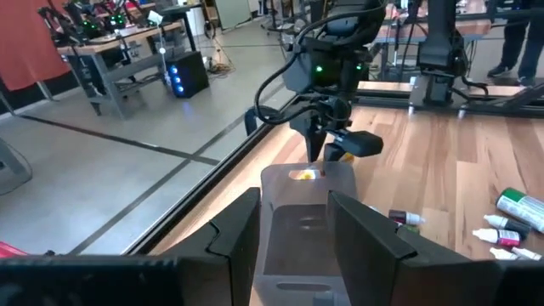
What's the camera's distance to the bin at column 306, row 212? 0.45 m
Which sits in front relative to the camera, point column 347, row 287 or point column 307, row 87? Point column 347, row 287
Tell me the distance from the viewpoint to point column 162, row 29. 3.36 m
What is the distance between the camera and point column 239, row 132? 2.57 m
Find the distance between point column 275, row 89 and the camera. 3.33 m
What distance separates point column 275, row 89 from the bin at column 306, row 212? 3.01 m
What's the distance from my viewpoint to point column 139, row 25? 3.31 m
From the camera, how far is point column 280, row 98? 3.07 m
